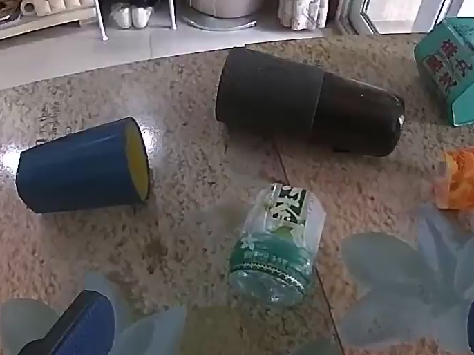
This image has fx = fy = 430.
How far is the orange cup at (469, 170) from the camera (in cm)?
40.4
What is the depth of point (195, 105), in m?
0.446
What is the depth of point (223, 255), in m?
0.357
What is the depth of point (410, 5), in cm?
178.7
